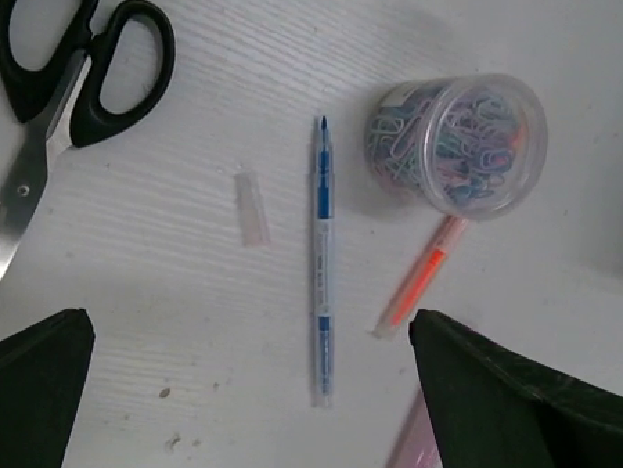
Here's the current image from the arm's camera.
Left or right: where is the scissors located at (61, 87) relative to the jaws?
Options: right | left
left
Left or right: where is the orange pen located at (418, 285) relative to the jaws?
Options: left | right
right
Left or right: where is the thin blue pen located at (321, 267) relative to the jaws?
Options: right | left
right
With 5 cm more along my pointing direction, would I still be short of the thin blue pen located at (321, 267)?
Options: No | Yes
Yes
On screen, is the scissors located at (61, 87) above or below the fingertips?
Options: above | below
above
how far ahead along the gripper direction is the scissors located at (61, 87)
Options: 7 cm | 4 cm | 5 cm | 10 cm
10 cm
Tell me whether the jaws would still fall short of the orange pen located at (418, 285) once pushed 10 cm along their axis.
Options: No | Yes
No
